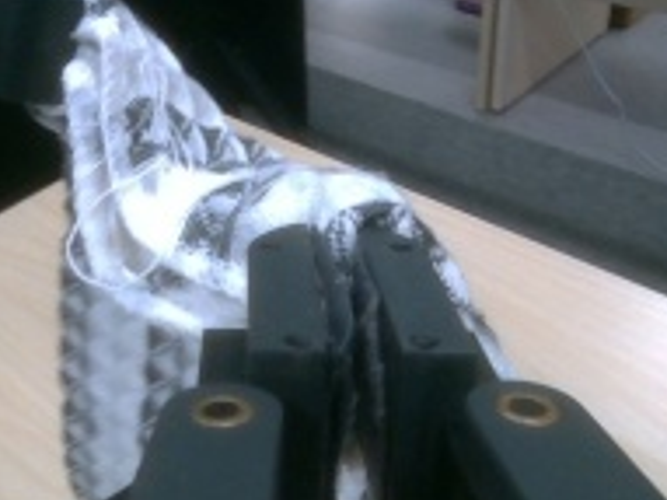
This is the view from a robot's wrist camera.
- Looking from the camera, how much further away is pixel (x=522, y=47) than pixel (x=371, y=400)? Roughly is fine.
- roughly 1755 mm
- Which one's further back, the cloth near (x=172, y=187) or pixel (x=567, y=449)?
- the cloth near (x=172, y=187)
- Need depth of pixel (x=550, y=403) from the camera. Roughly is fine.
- roughly 73 mm
